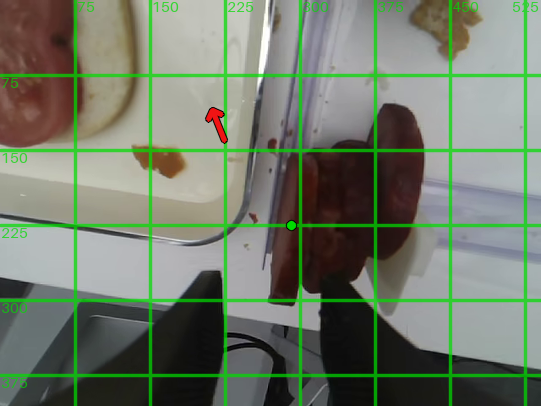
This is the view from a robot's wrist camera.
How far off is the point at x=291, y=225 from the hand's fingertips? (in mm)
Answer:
29mm.
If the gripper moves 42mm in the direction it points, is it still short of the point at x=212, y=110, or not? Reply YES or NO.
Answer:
YES.
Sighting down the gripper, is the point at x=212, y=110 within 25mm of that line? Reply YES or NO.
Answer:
NO.
